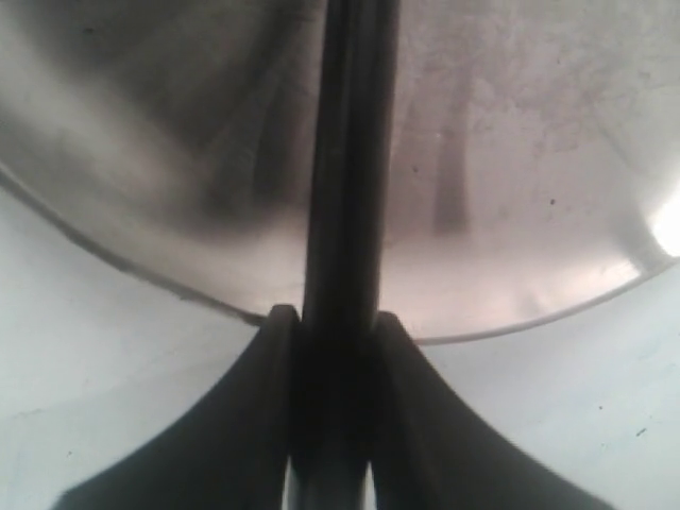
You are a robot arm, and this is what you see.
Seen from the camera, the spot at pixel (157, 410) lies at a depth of 0.144 m.
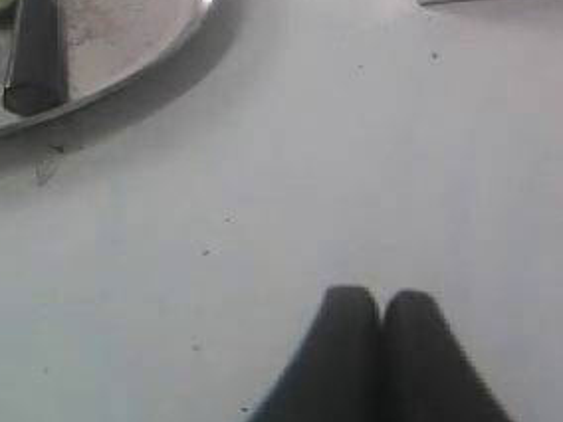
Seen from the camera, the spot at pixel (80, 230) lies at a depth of 0.383 m.
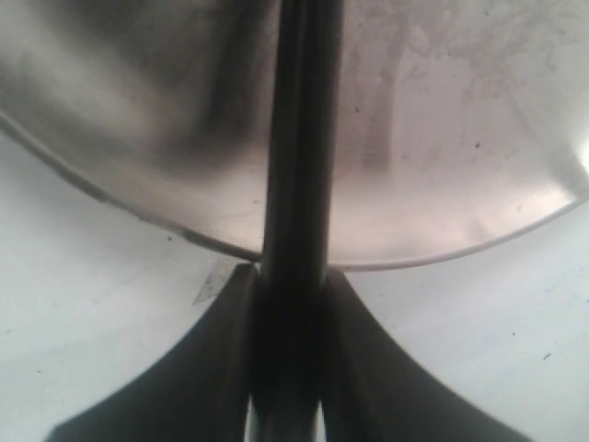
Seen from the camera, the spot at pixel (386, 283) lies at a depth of 0.158 m.
